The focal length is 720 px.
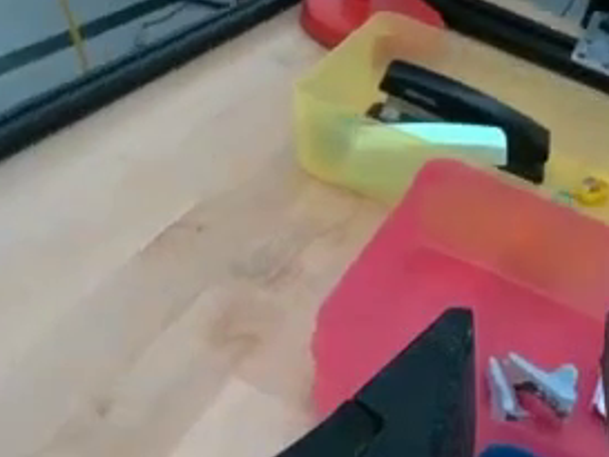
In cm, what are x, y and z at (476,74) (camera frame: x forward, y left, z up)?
(61.6, -15.0, 13.5)

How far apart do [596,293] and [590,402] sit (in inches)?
3.26

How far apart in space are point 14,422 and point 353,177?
0.844 feet

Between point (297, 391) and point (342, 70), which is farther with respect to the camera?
point (342, 70)

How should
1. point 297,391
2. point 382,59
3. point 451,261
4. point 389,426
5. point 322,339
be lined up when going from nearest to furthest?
1. point 389,426
2. point 322,339
3. point 297,391
4. point 451,261
5. point 382,59

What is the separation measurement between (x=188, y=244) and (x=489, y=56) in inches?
12.25

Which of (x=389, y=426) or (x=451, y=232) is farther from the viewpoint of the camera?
(x=451, y=232)

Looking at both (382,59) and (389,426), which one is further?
(382,59)

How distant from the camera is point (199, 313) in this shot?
423mm

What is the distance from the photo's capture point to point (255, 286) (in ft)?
1.46

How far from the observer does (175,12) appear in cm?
262.7

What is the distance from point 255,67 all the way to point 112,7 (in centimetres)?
208.2

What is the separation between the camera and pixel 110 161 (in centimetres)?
51.4

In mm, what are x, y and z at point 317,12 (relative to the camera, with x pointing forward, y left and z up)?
(701, -15, 208)

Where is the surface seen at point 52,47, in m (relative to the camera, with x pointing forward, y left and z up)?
(2.291, 0.712, 0.529)

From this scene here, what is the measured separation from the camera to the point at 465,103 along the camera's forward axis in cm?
55.3

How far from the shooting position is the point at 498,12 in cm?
80.9

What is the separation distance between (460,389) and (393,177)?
42.8 cm

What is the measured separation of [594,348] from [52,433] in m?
0.30

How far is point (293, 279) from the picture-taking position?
0.45 metres

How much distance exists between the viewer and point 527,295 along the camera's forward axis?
0.47 m

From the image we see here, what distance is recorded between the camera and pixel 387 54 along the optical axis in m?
0.63

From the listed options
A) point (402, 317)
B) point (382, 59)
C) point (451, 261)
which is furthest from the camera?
point (382, 59)
